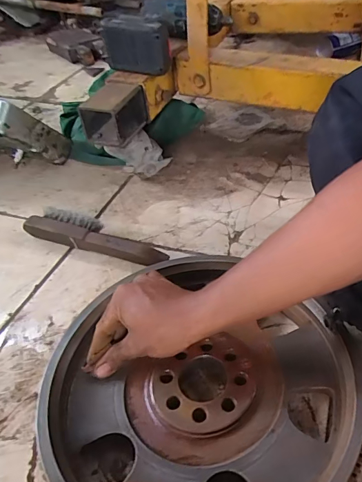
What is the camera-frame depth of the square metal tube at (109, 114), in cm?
64.0
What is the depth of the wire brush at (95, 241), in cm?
59.2
